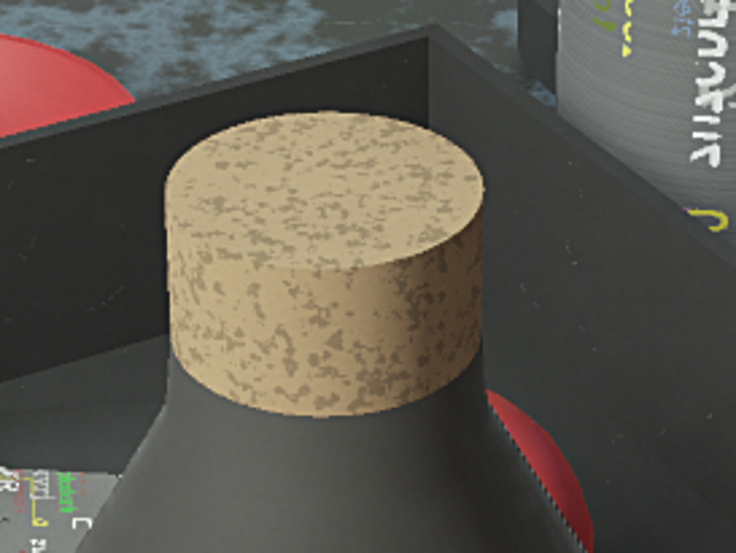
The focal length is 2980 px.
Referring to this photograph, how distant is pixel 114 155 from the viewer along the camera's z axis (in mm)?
798

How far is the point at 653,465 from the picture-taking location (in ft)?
2.56

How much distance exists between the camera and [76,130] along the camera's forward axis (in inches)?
31.03

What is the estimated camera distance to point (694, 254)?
740mm

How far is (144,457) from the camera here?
0.970 ft

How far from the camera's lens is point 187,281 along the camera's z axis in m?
0.28

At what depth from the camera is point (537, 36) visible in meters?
0.96

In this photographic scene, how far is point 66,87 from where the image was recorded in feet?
3.00

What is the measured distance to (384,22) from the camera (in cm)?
100.9
